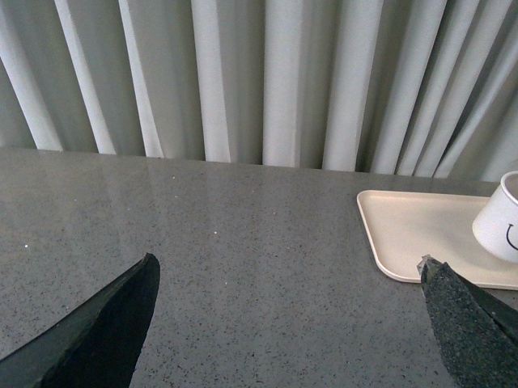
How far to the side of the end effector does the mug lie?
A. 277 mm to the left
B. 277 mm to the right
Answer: B
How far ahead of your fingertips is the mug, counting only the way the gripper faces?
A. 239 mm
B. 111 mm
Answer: A
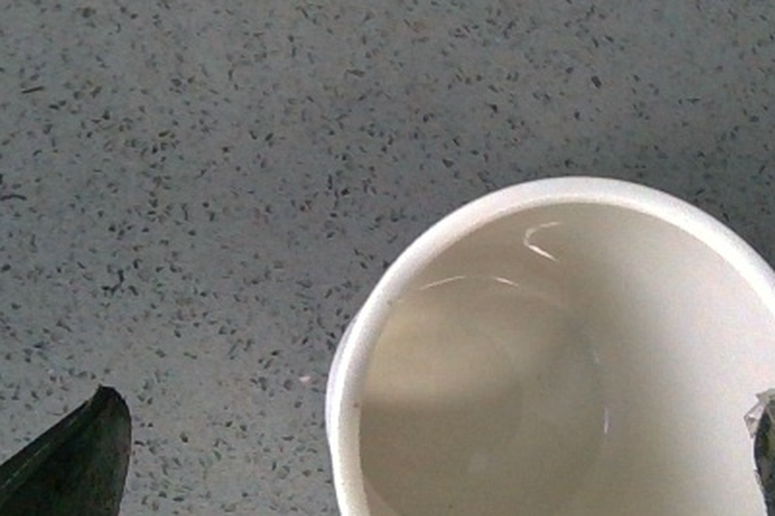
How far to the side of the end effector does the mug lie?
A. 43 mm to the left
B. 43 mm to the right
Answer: B
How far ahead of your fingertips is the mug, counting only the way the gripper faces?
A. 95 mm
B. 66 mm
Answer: A
